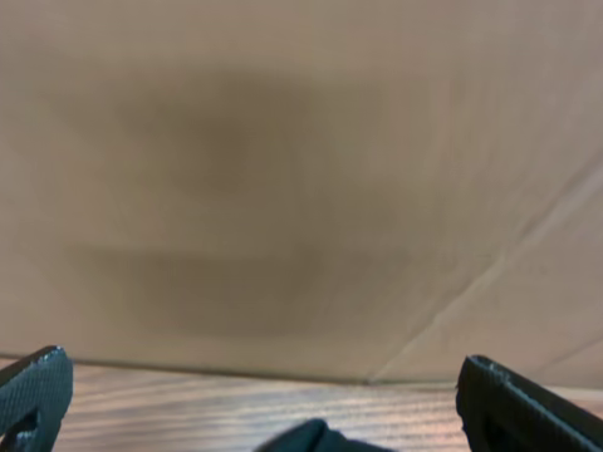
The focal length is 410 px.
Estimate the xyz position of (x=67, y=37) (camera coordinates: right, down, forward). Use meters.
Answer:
(-0.061, -0.050, 0.101)

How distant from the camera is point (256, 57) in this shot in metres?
0.110

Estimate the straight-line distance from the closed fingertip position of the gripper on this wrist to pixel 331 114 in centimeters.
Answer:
7.7

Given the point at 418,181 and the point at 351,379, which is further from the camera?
the point at 351,379

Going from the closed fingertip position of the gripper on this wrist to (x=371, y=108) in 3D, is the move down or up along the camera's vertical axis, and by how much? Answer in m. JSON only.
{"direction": "up", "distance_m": 0.070}

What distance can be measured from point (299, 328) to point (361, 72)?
17.4cm

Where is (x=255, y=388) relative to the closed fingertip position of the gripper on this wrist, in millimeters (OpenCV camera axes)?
(-27, 92, 219)

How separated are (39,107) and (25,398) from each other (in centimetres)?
8.7

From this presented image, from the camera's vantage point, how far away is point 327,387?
0.326 meters

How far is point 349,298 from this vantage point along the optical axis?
222 millimetres

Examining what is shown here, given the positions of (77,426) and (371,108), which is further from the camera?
(77,426)

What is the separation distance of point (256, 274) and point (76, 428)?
19.4cm

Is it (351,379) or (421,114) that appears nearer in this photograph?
(421,114)

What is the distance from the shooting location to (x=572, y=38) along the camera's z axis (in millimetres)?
112

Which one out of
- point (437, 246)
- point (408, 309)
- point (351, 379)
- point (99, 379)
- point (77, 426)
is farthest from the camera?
point (351, 379)

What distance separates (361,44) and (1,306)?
24.0 cm

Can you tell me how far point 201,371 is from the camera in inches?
12.32

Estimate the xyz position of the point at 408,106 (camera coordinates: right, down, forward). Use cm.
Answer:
(3.2, -3.6, 12.6)

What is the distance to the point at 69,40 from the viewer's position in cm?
10.2

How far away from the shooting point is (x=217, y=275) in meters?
0.200

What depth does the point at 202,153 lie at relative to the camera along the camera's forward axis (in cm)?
13.6

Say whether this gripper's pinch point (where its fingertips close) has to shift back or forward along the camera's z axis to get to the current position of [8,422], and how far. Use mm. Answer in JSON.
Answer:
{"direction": "back", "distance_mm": 26}

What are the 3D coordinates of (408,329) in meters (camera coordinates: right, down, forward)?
(0.066, 0.064, 0.258)

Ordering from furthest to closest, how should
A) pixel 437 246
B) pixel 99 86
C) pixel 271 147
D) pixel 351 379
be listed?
1. pixel 351 379
2. pixel 437 246
3. pixel 271 147
4. pixel 99 86

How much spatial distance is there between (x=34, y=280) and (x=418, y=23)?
20.8cm

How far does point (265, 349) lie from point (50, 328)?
0.140 metres

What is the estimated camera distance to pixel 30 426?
77 mm
